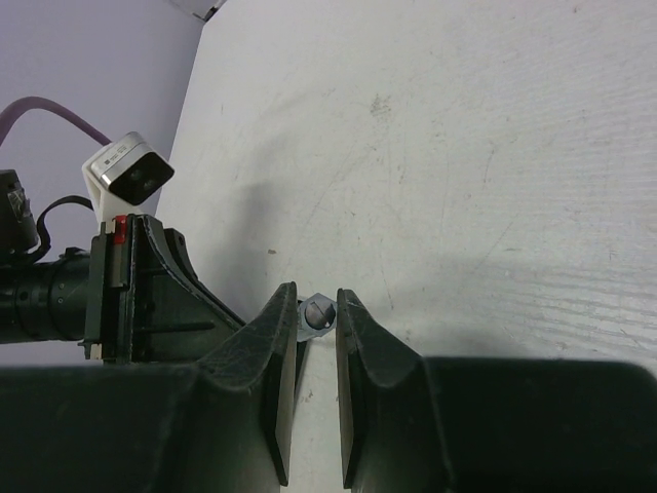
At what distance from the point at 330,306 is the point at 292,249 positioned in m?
0.148

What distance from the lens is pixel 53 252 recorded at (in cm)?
59.9

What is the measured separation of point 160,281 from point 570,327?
0.753 ft

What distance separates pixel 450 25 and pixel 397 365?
0.196 m

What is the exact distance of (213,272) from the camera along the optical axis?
0.382 metres

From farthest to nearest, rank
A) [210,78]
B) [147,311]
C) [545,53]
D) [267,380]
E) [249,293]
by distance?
[210,78] → [249,293] → [147,311] → [545,53] → [267,380]

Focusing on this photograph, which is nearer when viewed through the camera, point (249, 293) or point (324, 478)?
point (324, 478)

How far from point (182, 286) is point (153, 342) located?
0.129 feet

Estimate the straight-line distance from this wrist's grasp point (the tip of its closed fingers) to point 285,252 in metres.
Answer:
0.140

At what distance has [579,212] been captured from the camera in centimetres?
13.7

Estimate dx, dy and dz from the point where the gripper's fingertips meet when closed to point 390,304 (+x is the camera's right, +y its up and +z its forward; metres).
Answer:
(0.034, -0.010, 0.047)

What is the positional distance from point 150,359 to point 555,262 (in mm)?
232

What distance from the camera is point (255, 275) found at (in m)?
0.315

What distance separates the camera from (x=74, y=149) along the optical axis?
61.1 cm

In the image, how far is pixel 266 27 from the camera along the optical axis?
0.424m

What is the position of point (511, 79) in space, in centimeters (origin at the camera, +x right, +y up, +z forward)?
(7.9, 7.1, 17.1)

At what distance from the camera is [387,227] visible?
21.0cm

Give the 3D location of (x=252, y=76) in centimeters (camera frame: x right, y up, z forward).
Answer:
(-7.8, 17.7, 42.3)

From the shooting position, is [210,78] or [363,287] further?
[210,78]

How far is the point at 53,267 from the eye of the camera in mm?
270

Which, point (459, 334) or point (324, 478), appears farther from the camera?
point (324, 478)

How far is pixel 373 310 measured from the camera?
0.671 ft

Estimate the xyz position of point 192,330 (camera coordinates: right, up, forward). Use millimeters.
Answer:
(-85, -54, 255)

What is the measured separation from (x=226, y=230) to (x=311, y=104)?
0.145 meters

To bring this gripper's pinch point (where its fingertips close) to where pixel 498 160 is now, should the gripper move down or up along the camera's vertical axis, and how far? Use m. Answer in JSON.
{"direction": "up", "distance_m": 0.054}

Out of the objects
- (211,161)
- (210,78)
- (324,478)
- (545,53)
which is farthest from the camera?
(210,78)

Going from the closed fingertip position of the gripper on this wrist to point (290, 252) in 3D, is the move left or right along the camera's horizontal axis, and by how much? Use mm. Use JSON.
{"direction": "left", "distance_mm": 22}
